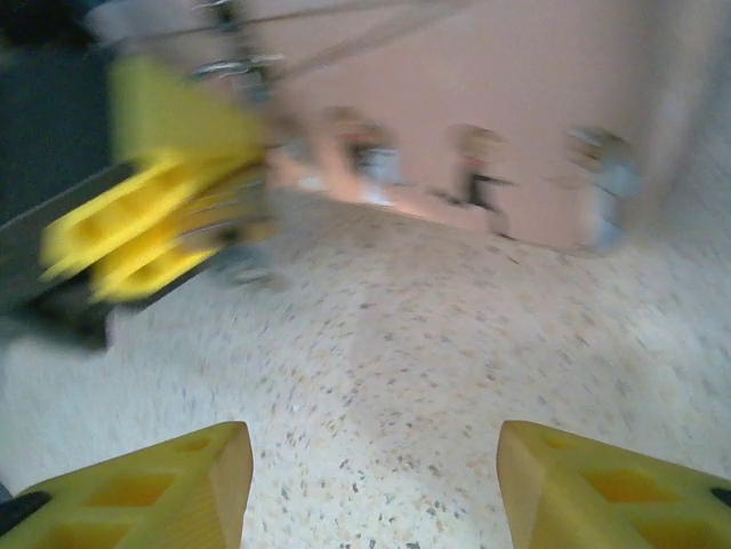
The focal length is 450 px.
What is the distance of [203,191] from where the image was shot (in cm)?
12.5

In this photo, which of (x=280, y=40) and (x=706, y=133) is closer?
(x=280, y=40)

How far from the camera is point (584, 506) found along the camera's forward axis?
6.0 cm

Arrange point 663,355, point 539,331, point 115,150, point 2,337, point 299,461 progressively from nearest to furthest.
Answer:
point 115,150
point 2,337
point 663,355
point 539,331
point 299,461

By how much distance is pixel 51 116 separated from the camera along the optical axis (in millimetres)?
108

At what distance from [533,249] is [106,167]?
0.169 metres

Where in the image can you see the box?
(514, 127)

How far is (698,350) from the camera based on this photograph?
154mm

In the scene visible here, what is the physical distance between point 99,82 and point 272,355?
0.167m

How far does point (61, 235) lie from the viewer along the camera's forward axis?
0.108m

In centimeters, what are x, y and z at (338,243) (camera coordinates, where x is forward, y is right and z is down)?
(26.4, -1.7, -2.1)

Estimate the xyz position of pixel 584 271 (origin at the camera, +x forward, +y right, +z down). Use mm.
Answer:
(185, 90, -3)

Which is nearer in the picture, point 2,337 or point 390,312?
point 2,337

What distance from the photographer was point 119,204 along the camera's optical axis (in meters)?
0.115

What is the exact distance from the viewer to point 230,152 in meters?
0.123

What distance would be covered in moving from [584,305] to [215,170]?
0.147 metres

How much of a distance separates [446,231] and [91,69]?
0.163m

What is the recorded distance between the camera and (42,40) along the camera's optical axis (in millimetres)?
158
